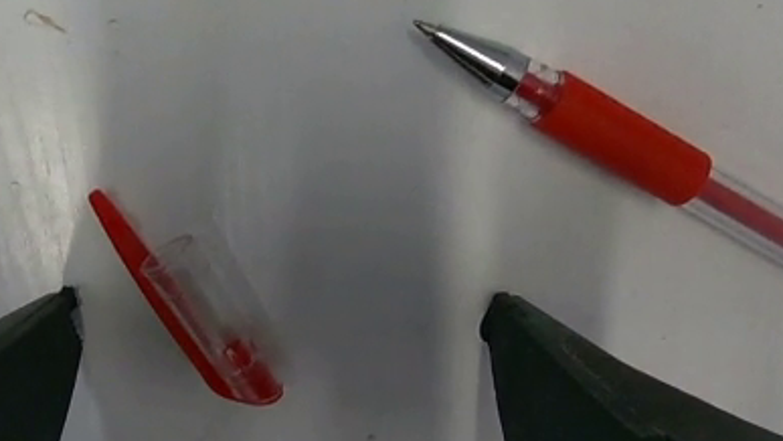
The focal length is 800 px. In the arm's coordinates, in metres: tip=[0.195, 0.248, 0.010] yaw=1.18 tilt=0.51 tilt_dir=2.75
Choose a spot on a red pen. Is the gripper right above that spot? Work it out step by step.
Red pen: at (561, 104)
Where the gripper would land: (279, 312)
Error right in the picture: about 0.046 m
Error up in the picture: about 0.042 m
Picture right, in the arm's axes = (cos(yaw), sin(yaw)) = (cos(1.18), sin(1.18)) = (0.381, 0.925)
Picture up, in the arm's axes = (-sin(yaw), cos(yaw)) = (-0.925, 0.381)
Move = error right * picture right + error up * picture up = 0.046 * (0.381, 0.925) + 0.042 * (-0.925, 0.381) = (-0.021, 0.059) m
Target = tip + move = (0.195, 0.248) + (-0.021, 0.059) = (0.174, 0.307) m
Distance to move = sqrt((-0.021)^2 + 0.059^2) = 0.063 m
Lined up (within 0.02 m)? 0.063 >= 0.02, so no
